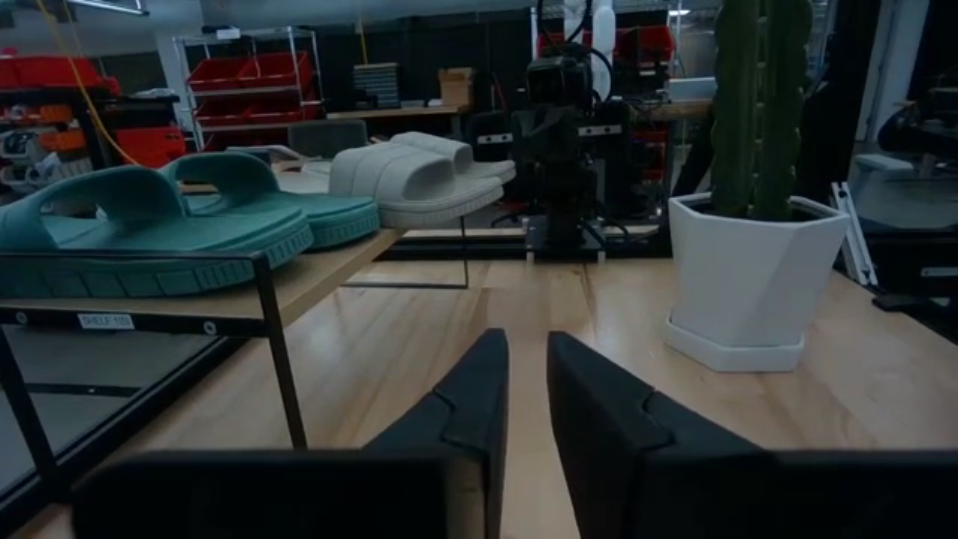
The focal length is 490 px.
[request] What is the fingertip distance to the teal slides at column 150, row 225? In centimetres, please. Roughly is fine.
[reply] 35 cm.
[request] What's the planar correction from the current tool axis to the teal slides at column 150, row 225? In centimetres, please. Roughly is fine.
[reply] 25 cm to the left and 3 cm down.
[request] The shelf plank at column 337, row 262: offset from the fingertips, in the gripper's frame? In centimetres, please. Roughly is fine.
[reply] 11 cm to the left, 5 cm down and 22 cm forward.
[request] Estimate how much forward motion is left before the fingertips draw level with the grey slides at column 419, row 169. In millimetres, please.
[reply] 358 mm.
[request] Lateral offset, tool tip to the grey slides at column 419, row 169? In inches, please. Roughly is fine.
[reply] 3 in to the left.
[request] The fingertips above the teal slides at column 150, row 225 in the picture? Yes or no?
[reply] No.
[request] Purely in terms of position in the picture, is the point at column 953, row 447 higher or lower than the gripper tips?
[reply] Lower.
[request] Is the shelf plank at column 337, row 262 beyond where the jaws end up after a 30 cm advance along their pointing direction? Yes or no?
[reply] No.
